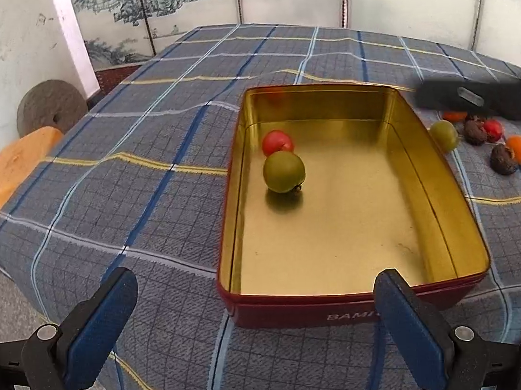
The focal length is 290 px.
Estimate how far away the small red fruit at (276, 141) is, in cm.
27.1
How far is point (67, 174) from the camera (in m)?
0.31
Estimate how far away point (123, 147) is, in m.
0.32
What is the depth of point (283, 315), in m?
0.16
